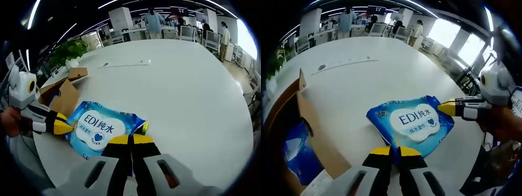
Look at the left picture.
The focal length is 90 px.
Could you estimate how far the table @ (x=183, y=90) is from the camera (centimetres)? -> 20.6 cm
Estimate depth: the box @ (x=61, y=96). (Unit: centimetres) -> 20.9 cm
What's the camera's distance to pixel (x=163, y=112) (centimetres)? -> 17.9 cm
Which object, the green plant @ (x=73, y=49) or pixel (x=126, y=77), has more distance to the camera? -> the green plant @ (x=73, y=49)
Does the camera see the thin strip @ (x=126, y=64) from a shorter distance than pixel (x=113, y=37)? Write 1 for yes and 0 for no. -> 1
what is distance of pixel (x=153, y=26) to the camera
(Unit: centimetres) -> 171.2 cm
